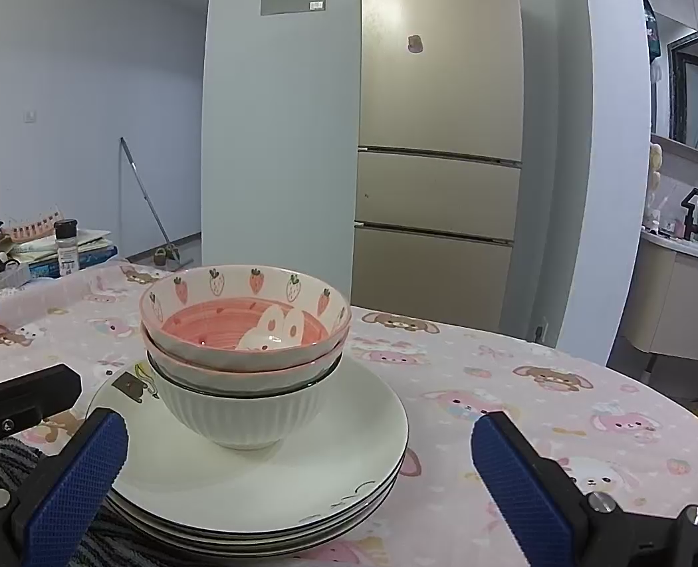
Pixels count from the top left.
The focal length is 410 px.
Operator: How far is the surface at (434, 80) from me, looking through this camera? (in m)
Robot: 1.14
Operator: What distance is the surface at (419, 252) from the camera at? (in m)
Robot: 1.30
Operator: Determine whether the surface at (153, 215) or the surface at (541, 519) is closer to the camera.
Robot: surface at (541, 519)
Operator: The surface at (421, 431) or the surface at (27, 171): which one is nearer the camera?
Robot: surface at (421, 431)
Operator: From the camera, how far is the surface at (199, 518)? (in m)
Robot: 0.18
